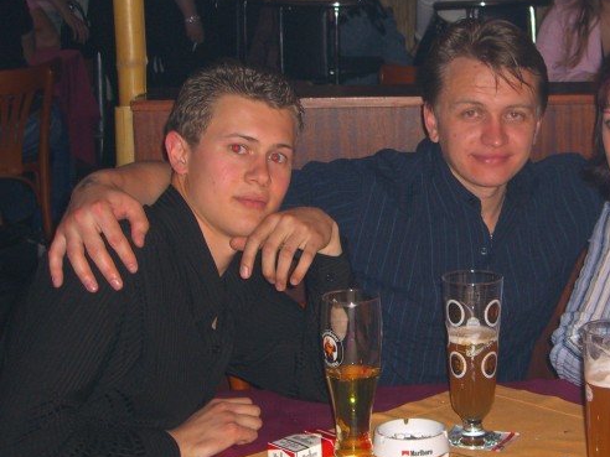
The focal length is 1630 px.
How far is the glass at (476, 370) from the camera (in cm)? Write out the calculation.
Edge pixels: (472, 269), (472, 449)
Real span ≈ 24.8 cm
Span in the image = 449 − 269 = 180 px
Depth = focal length × real span ÷ span in the image = 1630 × 24.8 ÷ 180 = 224.6 cm
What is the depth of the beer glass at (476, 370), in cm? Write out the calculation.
Edge pixels: (471, 269), (471, 449)
Real span ≈ 24.8 cm
Span in the image = 449 − 269 = 180 px
Depth = focal length × real span ÷ span in the image = 1630 × 24.8 ÷ 180 = 224.6 cm
